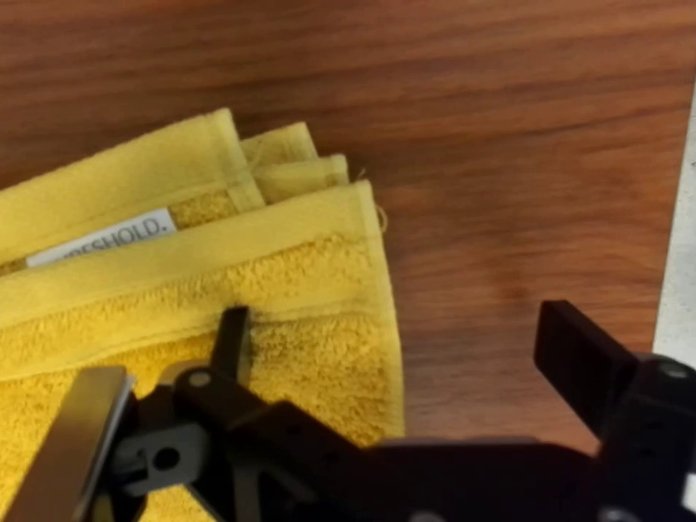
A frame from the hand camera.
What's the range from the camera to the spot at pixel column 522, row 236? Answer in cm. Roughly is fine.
20cm

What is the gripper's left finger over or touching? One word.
Towel

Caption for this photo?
A black robot gripper reaches over a folded yellow towel on a wood-grain surface.

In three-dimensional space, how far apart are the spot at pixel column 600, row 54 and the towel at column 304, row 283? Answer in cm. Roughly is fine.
12cm

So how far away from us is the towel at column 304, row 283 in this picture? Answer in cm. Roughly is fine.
15cm

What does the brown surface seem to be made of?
Wood or wood-look laminate

